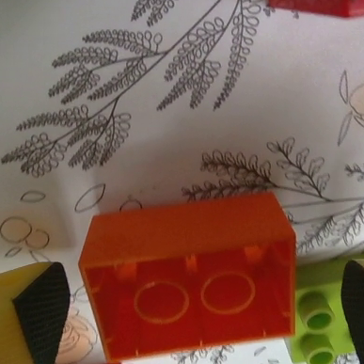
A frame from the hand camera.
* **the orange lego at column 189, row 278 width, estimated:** 1.8 in
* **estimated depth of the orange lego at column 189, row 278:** 3.4 in
